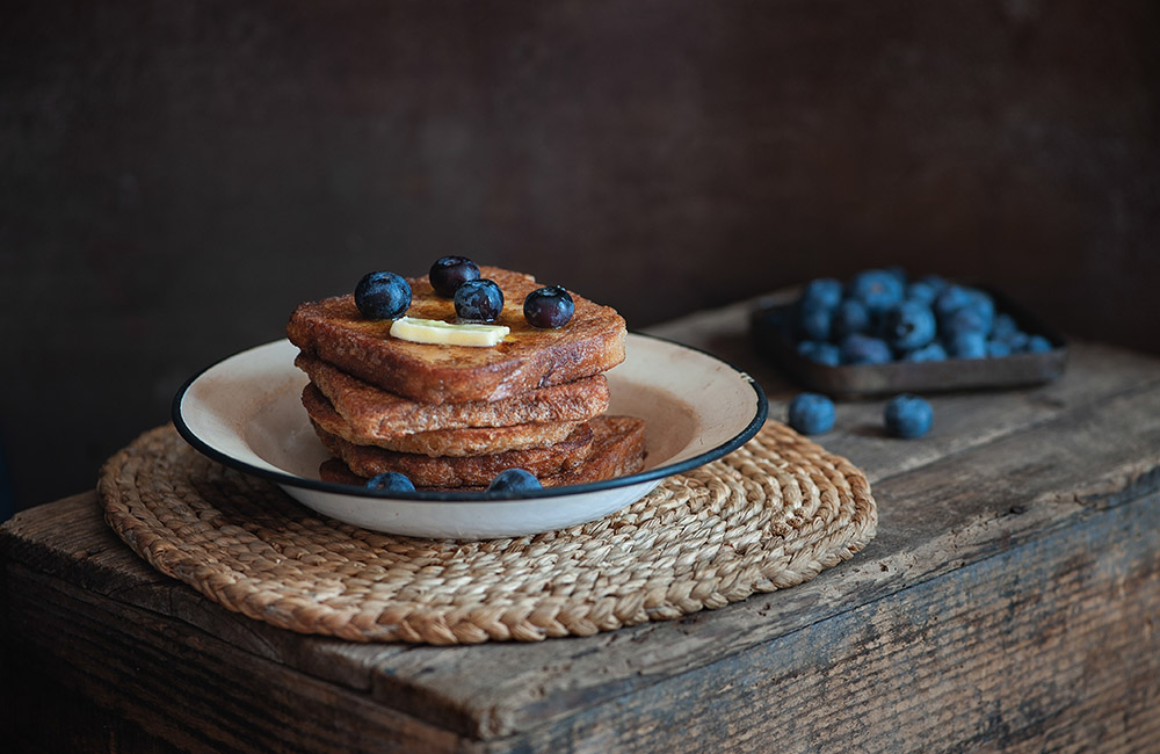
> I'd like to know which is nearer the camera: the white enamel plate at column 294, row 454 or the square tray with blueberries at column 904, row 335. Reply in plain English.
The nearer one is the white enamel plate.
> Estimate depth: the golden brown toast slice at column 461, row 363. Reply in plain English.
Maybe 612 millimeters.
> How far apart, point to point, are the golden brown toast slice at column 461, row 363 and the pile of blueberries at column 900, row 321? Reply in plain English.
Straight line: 296 millimeters.
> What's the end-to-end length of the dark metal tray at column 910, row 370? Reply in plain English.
I make the dark metal tray at column 910, row 370 about 145 millimeters.
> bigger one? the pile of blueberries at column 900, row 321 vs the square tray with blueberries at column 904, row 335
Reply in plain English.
The square tray with blueberries, I'd say.
